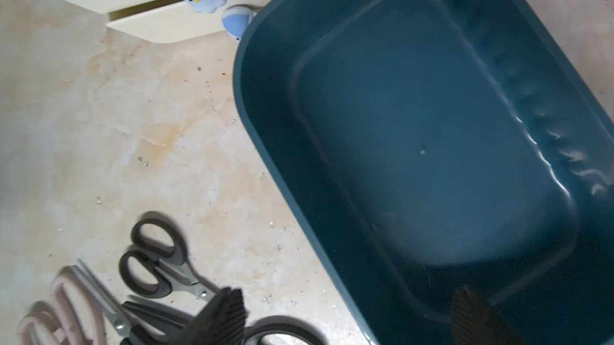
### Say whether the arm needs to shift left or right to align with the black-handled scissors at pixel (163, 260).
left

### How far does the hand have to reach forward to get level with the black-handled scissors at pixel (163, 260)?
12.7 centimetres

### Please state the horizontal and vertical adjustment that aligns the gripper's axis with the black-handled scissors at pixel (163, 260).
left: 14.8 centimetres, then down: 12.5 centimetres

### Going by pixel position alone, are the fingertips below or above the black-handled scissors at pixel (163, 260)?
below

